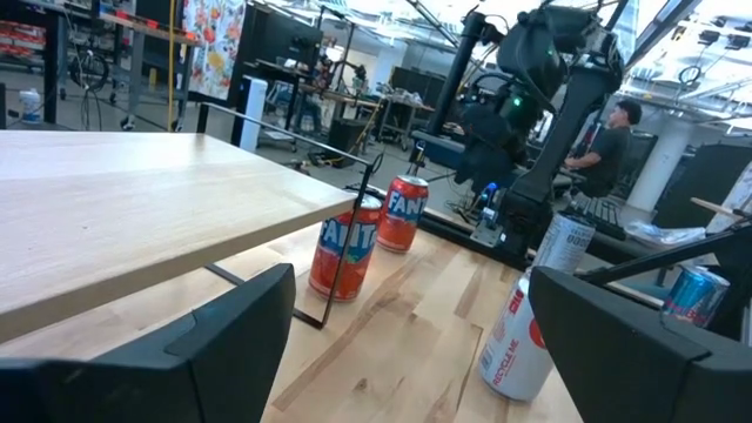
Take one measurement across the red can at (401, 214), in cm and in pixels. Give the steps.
Physical size ≈ 12.9 cm
Opposite edges: (389, 249), (414, 177)
Size in the image = √((414 − 389)² + (249 − 177)²) = 76 px
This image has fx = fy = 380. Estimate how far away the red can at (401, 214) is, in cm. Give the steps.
Depth = focal length × physical size ÷ size in the image = 380 × 12.9 ÷ 76 = 64.5 cm
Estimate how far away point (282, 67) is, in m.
3.389
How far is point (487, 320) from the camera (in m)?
0.513
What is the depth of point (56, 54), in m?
2.481
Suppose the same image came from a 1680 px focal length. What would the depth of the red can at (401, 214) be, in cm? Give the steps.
Depth = focal length × physical size ÷ size in the image = 1680 × 12.9 ÷ 76 = 285.2 cm
